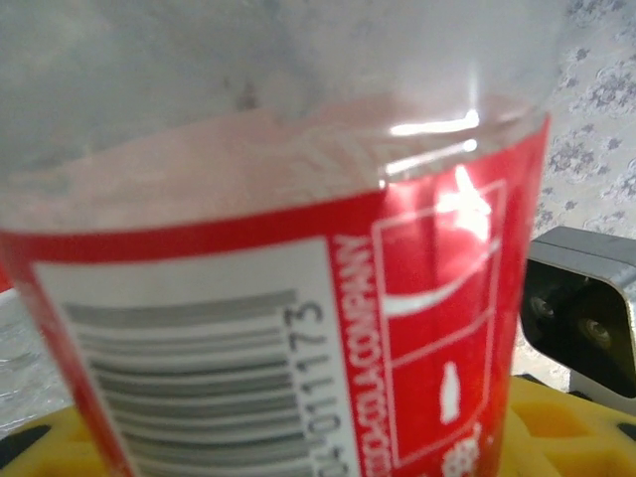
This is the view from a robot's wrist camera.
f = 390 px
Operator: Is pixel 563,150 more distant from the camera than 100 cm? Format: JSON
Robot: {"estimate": false}
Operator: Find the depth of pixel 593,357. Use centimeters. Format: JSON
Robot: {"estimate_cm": 12.6}
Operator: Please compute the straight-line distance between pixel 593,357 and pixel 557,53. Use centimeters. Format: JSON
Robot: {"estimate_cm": 48.2}
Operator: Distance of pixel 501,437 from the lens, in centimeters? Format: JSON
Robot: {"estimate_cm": 6.1}
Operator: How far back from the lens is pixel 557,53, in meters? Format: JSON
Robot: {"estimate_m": 0.474}
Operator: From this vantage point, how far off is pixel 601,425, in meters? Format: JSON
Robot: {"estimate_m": 0.061}
